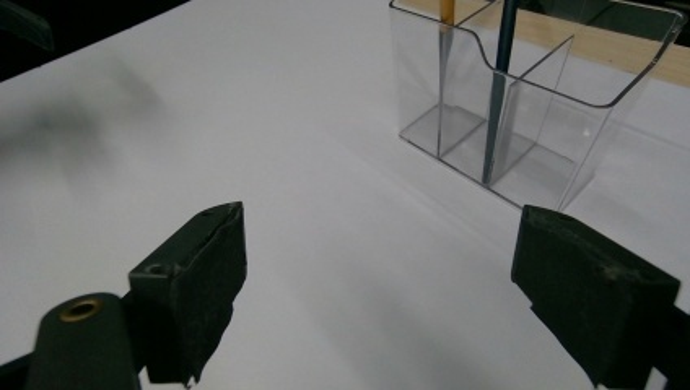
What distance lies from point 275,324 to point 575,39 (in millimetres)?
229

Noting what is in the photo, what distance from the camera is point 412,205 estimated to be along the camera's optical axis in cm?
23.5

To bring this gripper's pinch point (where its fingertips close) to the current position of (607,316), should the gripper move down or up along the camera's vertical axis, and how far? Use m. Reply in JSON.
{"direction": "down", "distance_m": 0.016}

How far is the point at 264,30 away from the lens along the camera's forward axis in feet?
1.444

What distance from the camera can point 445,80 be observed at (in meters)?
0.203

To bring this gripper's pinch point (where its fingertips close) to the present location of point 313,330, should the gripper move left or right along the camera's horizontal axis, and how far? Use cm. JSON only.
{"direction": "left", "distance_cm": 2.6}

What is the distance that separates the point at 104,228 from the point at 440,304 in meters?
0.250

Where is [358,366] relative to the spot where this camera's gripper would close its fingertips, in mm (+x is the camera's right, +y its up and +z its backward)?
(-2, -80, -65)

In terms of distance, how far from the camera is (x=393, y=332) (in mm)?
185

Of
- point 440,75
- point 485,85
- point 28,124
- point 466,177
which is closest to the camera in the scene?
point 485,85

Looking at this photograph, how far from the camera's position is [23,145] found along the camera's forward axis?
0.364 m

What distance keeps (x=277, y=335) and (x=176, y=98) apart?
29.0cm

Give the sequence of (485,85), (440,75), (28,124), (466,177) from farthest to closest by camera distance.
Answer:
(28,124)
(466,177)
(440,75)
(485,85)

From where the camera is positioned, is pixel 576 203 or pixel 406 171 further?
pixel 406 171

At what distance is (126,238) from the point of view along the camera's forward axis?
10.21 inches

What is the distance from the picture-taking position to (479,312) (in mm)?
184

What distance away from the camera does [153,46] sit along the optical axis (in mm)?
468

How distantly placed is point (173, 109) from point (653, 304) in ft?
1.282

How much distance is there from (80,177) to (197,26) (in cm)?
27.6

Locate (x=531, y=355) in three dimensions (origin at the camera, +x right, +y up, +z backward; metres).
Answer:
(0.089, -0.077, -0.168)

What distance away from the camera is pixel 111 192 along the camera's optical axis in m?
0.294

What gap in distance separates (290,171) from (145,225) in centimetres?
11.6

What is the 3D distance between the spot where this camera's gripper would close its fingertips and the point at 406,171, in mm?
149

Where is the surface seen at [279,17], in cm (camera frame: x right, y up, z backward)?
(-8.5, 23.2, -45.8)

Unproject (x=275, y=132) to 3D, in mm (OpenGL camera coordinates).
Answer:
(-60, 54, -308)

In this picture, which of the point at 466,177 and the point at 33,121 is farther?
the point at 33,121
